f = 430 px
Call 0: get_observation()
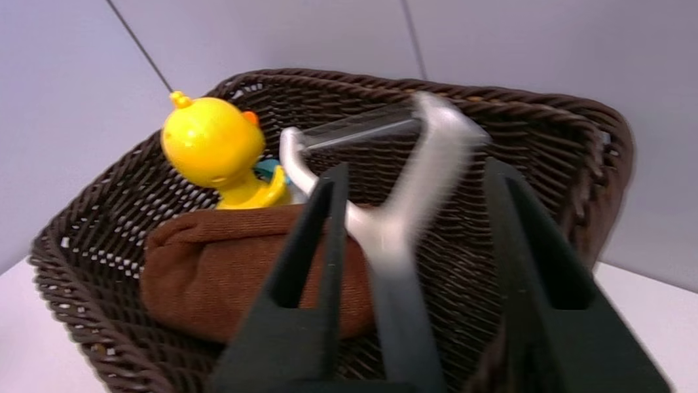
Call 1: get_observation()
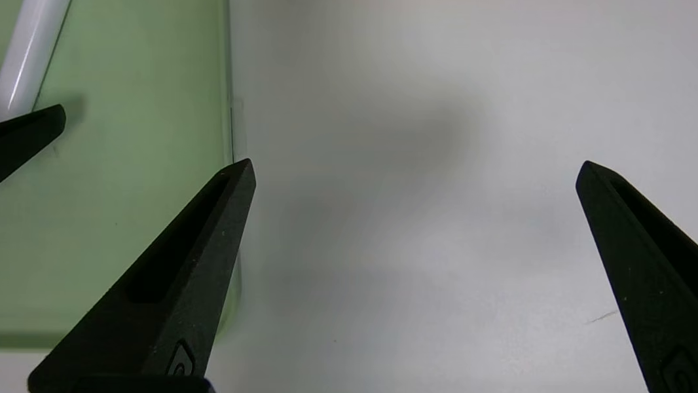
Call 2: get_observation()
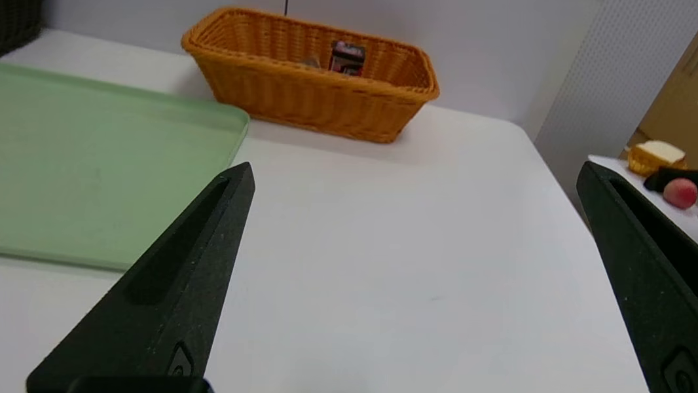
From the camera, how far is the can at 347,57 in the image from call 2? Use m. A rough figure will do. Depth: 0.52 m.
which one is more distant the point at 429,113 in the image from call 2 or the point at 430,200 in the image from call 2 The point at 429,113 in the image from call 2 is the more distant one.
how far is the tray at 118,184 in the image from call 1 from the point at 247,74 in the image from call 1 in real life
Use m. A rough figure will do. Approximately 0.10 m.
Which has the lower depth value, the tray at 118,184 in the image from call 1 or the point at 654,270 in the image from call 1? Pretty sure it's the point at 654,270 in the image from call 1.
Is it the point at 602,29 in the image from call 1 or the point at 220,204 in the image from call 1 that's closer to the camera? The closer one is the point at 220,204 in the image from call 1.
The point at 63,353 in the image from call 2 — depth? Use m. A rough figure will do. Its depth is about 0.07 m.
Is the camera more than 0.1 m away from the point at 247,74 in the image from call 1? Yes.
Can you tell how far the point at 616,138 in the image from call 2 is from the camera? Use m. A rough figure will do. About 1.45 m from the camera.
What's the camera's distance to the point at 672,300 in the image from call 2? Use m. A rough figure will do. I'd estimate 0.08 m.
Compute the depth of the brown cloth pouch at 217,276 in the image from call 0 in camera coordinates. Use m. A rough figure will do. It's roughly 0.21 m from the lens.
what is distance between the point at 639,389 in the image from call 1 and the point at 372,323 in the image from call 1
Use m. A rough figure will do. It's about 0.15 m.
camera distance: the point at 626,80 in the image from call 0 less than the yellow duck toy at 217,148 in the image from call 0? Yes.
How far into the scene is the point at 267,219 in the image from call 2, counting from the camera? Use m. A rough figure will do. That's 0.38 m.
